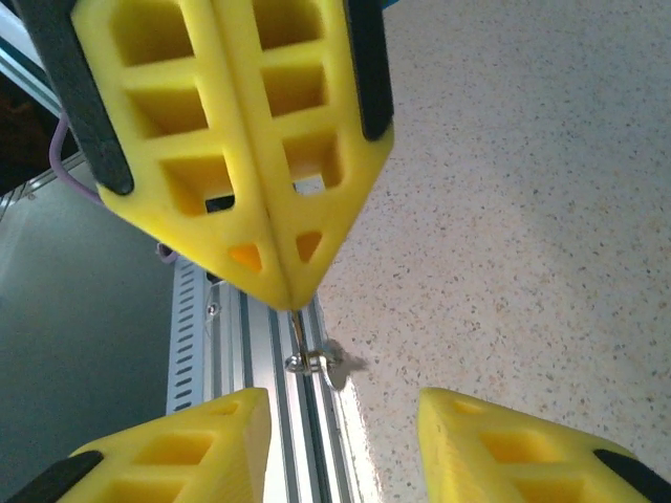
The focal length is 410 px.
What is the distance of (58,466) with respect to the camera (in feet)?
0.201

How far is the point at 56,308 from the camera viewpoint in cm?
51.5

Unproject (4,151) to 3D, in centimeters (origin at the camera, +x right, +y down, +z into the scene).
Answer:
(-148.0, -46.5, 180.9)

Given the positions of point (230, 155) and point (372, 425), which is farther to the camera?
point (372, 425)

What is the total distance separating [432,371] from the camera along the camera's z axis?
0.278m

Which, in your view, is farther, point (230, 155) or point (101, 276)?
point (101, 276)

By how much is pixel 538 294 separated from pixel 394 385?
0.377 ft

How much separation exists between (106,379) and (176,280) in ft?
0.391

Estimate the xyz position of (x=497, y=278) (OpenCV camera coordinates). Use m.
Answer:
(0.115, 0.016, 0.293)

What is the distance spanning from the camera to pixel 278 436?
302 mm

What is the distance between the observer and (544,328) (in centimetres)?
26.2

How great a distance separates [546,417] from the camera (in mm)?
237

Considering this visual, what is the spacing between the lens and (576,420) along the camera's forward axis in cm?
23.0

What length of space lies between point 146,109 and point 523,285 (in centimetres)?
27.2

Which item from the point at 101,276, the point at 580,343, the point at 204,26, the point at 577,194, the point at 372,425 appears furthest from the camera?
the point at 101,276

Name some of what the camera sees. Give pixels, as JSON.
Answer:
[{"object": "tiny silvery key", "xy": [305, 354]}]

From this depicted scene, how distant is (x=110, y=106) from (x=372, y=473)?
263 mm

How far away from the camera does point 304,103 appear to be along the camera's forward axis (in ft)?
0.249
